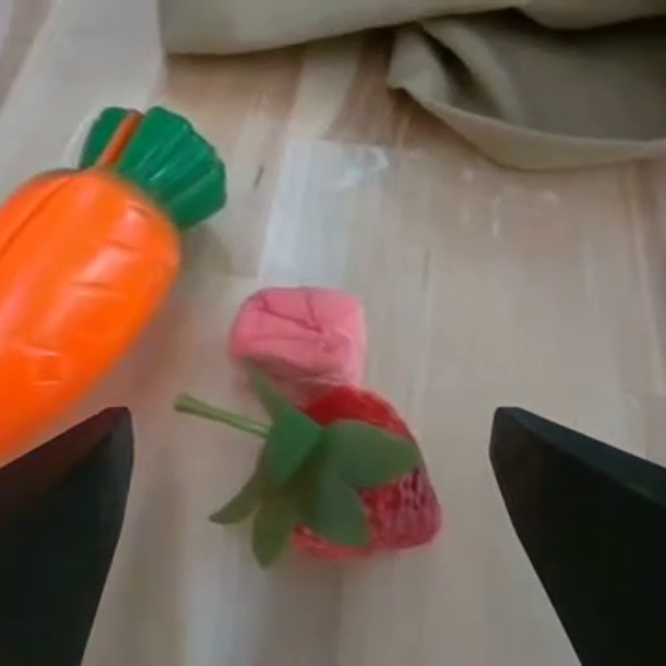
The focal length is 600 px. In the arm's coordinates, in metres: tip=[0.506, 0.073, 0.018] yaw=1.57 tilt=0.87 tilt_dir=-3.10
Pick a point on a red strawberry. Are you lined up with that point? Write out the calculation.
Red strawberry: pixel (350, 483)
Going straight down, the gripper lands at: (331, 435)
Offset right in the image: about 0.003 m
Offset up in the image: about -0.011 m
Image right, in the arm's axes = (cos(yaw), sin(yaw)) = (cos(1.57), sin(1.57)) = (0.001, 1.000)
Image up, in the arm's axes = (-sin(yaw), cos(yaw)) = (-1.000, 0.001)
Move = offset right * image right + offset up * image up = 0.003 * (0.001, 1.000) + (-0.011) * (-1.000, 0.001) = (0.011, 0.003) m
New position = tip + move = (0.506, 0.073) + (0.011, 0.003) = (0.517, 0.076) m
Length of the move = sqrt(0.011^2 + 0.003^2) = 0.011 m
Lined up (within 0.02 m)? 0.011 < 0.02, so yes
